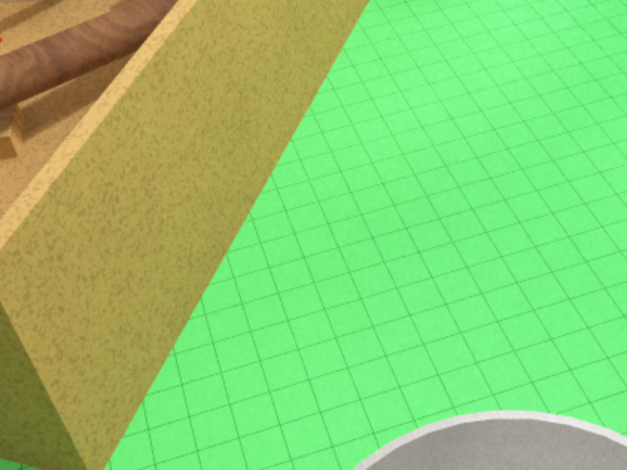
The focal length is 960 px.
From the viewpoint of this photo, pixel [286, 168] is 18.8 inches away.
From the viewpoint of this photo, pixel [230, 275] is 17.0 inches away.
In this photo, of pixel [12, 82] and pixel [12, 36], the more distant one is pixel [12, 36].
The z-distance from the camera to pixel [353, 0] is 21.6 inches.
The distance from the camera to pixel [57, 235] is 12.2 inches.
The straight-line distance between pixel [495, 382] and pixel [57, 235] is 6.9 inches.
